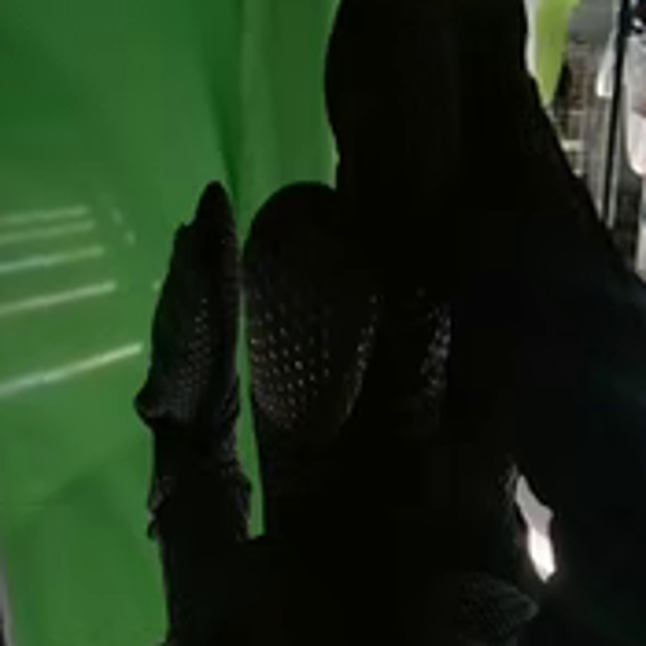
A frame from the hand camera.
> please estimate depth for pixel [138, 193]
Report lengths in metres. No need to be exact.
roughly 1.15 m
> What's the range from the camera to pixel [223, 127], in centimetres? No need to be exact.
roughly 122 cm
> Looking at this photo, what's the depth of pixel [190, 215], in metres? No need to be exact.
roughly 1.21 m
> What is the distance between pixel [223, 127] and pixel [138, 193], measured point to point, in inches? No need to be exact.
roughly 10 in
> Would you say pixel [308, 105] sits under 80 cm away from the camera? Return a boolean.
false
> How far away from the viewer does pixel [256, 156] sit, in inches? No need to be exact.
roughly 50 in
